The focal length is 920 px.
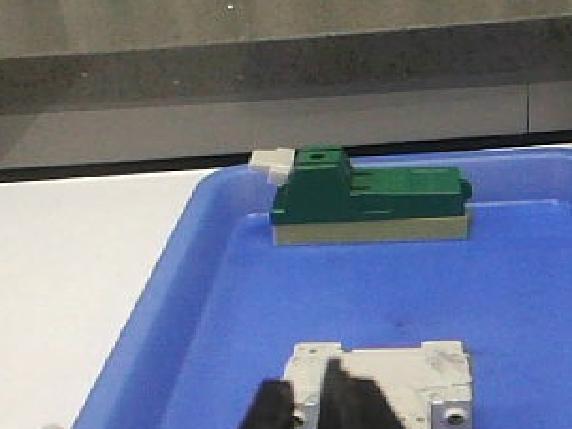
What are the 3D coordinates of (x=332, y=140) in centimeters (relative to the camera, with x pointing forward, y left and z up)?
(69.5, -3.5, 5.6)

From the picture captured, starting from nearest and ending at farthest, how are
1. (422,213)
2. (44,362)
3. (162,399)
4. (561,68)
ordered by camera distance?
(162,399) → (44,362) → (422,213) → (561,68)

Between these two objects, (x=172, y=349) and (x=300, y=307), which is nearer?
(x=172, y=349)

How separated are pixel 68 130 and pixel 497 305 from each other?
0.374m

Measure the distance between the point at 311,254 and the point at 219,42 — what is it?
0.648 ft

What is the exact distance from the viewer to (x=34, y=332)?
0.508m

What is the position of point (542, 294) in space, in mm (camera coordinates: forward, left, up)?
(477, -134, -42)

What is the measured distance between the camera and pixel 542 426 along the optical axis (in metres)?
0.384

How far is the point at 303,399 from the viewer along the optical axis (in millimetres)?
363

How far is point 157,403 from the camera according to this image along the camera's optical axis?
42.0 centimetres

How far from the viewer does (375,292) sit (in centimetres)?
49.8

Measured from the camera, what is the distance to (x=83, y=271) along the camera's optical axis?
22.31 inches

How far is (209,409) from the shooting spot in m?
0.422

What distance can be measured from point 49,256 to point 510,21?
0.347 m

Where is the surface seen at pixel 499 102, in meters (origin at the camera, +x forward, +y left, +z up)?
(0.669, -0.156, 0.082)

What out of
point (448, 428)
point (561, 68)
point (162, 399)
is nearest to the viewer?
point (448, 428)

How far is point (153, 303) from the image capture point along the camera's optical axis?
46.0 cm

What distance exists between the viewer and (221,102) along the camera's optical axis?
683 millimetres

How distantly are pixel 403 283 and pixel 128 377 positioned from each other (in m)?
0.169

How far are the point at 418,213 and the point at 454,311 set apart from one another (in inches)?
3.35

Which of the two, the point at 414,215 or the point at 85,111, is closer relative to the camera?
the point at 414,215

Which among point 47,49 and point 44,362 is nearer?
point 44,362

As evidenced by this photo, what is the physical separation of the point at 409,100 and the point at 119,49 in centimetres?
21.2
